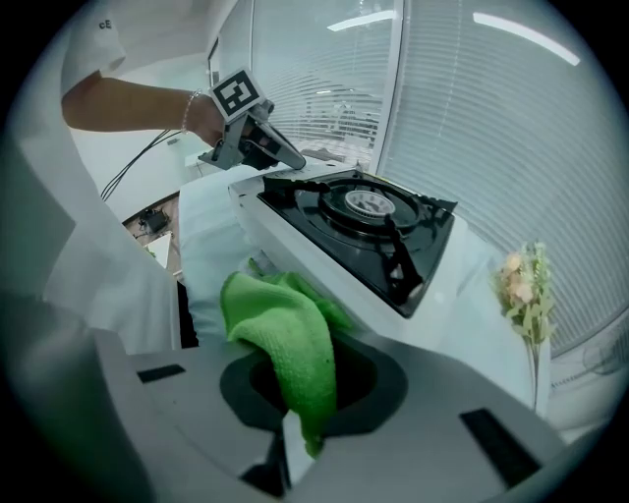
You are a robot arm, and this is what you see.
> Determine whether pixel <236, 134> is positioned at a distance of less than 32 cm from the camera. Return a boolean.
True
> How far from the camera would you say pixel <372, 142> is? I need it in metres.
Approximately 0.445 m.
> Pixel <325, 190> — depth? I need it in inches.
Approximately 7.0 in.
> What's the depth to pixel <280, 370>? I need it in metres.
Approximately 0.060 m.
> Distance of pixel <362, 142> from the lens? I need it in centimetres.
Approximately 47.8 cm.
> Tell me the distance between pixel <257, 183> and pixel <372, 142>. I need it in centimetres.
Approximately 46.8 cm.
